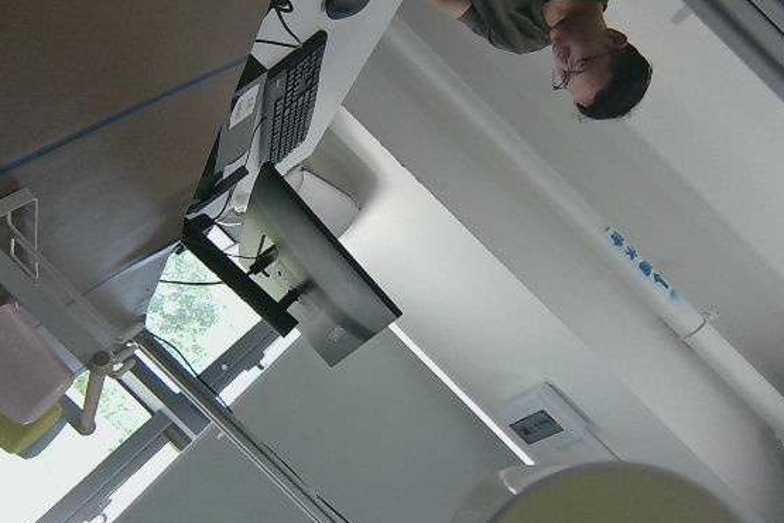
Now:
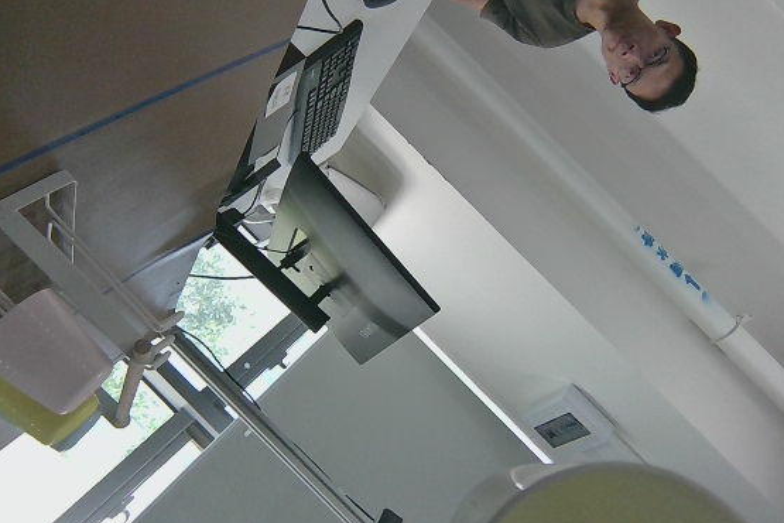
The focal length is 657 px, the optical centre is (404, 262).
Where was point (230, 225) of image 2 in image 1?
[199, 232]
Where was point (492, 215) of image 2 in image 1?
[465, 216]
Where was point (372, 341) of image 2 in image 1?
[339, 344]
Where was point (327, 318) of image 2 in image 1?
[295, 322]
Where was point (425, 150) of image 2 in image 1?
[399, 153]
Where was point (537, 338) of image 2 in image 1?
[511, 337]
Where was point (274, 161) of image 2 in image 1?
[242, 168]
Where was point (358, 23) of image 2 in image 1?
[321, 34]
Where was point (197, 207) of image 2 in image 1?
[162, 217]
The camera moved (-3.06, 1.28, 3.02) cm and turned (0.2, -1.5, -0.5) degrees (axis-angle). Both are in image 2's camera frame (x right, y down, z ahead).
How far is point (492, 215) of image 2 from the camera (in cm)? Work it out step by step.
Same point in image 1: (465, 216)
Lens distortion: small
With the camera's turn undone = (465, 216) rotated by (-0.2, 1.5, 0.5) degrees = (483, 219)
Parallax in x = 483 − 492 = -9 px, too small to triangulate
Estimated depth ≈ 236.4 cm
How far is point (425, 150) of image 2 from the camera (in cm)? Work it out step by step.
Same point in image 1: (399, 153)
Lens distortion: small
With the camera's turn undone = (399, 153) rotated by (-0.2, 1.5, 0.5) degrees = (417, 155)
Parallax in x = 417 − 425 = -8 px, too small to triangulate
Estimated depth ≈ 237.4 cm
